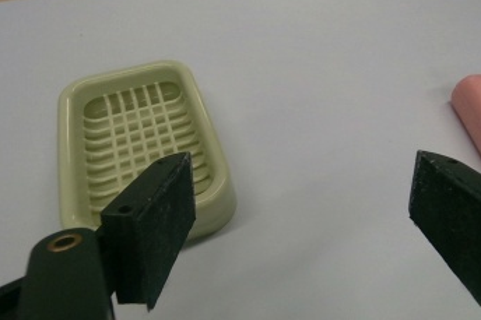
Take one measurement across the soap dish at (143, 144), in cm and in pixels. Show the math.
True span: about 9.1 cm
Opposite edges: (57, 154), (221, 148)
Span in the image = sqrt((221 - 57)^2 + (154 - 148)^2) = 164 px
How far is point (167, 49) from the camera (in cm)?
27.5
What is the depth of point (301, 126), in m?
0.226
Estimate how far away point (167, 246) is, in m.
0.079
